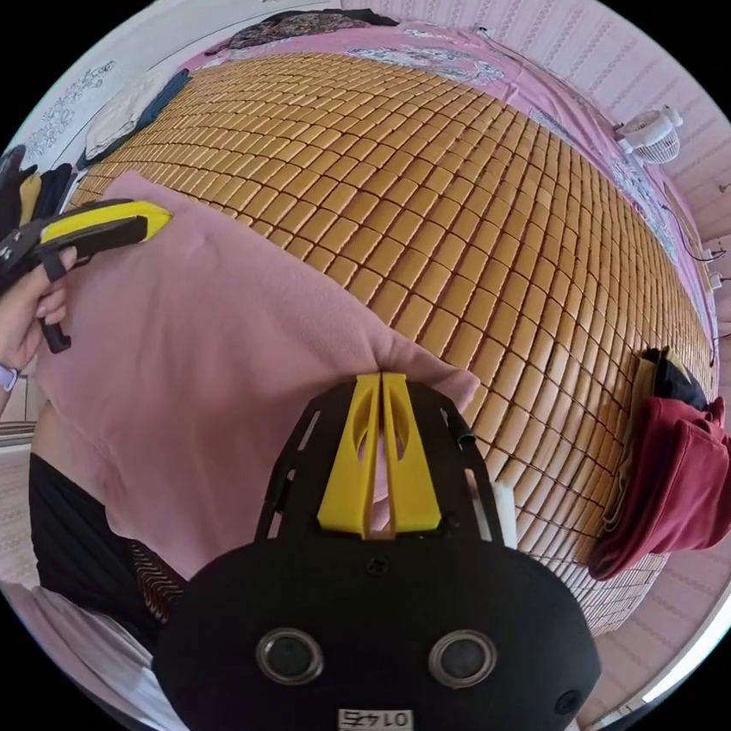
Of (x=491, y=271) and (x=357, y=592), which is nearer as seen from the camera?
(x=357, y=592)

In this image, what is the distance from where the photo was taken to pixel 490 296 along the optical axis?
8.38 inches

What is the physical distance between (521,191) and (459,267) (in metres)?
0.172

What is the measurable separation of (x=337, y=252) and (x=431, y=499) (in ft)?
0.718

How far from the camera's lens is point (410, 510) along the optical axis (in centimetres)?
5.8

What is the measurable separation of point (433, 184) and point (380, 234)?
0.330 ft

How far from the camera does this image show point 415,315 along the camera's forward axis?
0.686ft

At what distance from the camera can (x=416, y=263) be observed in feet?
0.709

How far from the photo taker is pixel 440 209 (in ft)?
0.737

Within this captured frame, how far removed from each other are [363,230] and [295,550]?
0.249 meters

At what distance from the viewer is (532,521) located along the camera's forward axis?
0.191 m

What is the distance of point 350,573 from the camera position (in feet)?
0.134

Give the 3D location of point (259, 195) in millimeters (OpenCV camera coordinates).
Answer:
(-121, -192, 222)

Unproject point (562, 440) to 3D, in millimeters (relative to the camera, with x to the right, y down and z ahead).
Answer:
(211, 80, 199)

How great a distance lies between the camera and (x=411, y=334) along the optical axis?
0.677 feet

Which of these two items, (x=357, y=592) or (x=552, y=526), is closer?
(x=357, y=592)

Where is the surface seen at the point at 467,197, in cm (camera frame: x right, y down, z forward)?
(11.5, -19.7, 22.8)

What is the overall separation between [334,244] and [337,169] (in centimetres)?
11.2

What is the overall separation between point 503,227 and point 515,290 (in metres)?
0.084

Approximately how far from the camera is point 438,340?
0.206m

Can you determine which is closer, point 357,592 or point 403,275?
point 357,592
